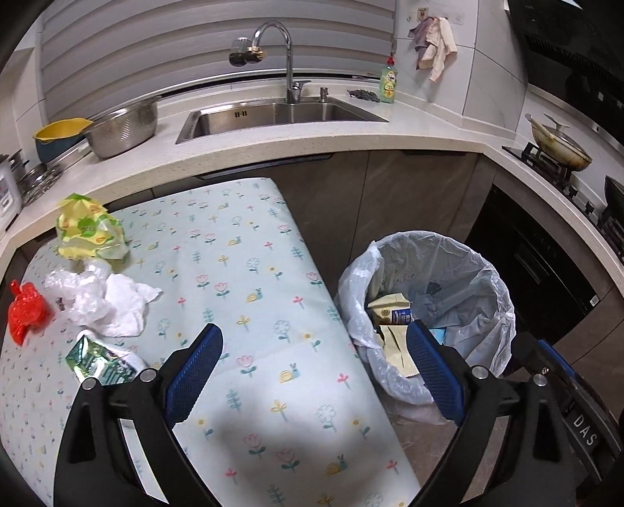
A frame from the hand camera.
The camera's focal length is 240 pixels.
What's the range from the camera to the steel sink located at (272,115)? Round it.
32 in
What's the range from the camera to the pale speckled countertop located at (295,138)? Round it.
18 in
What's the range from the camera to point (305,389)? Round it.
8 in
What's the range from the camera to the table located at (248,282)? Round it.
11 in
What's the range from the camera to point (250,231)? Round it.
13 in
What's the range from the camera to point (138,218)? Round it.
15 in
